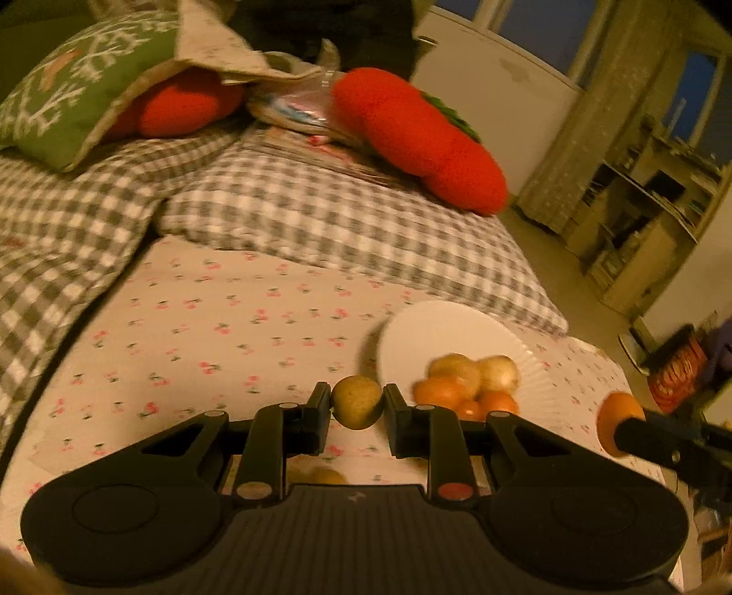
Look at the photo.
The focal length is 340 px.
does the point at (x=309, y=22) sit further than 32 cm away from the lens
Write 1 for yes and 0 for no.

1

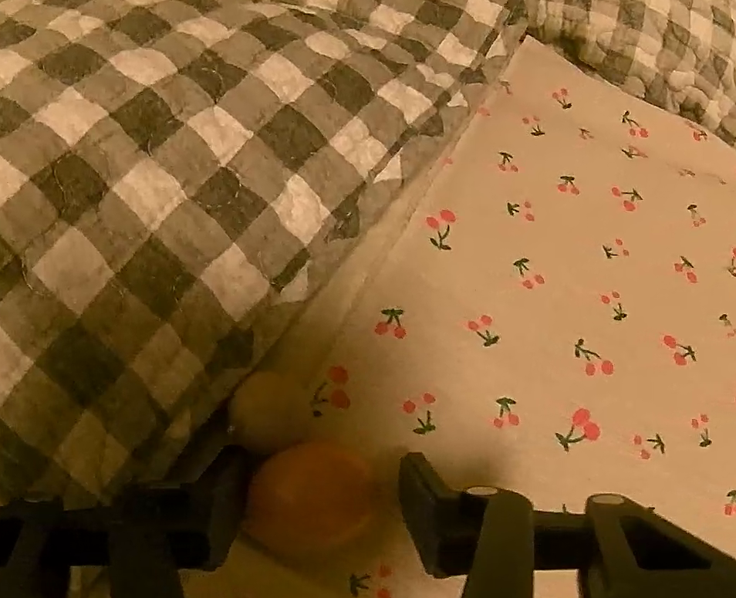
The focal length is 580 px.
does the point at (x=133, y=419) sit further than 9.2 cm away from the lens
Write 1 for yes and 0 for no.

1

